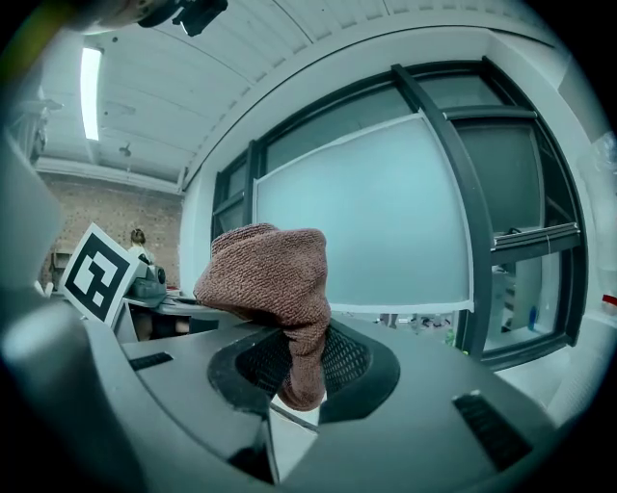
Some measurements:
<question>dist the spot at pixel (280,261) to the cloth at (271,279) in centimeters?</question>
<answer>1.0 centimetres</answer>
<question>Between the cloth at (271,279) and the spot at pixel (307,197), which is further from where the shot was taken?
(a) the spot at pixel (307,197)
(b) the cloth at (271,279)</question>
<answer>a</answer>
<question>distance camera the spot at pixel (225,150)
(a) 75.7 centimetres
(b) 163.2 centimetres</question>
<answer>b</answer>
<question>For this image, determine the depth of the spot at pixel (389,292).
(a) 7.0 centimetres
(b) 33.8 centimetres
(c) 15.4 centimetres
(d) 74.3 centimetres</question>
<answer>d</answer>
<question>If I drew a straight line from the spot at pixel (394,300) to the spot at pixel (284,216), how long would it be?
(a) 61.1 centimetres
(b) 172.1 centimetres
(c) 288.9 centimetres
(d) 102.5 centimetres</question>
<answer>d</answer>
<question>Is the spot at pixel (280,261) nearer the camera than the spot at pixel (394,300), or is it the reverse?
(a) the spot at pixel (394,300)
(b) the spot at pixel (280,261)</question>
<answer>b</answer>
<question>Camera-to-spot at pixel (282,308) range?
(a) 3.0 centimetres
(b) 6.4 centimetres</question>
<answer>b</answer>
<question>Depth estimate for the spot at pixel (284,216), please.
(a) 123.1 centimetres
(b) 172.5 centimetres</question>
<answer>a</answer>
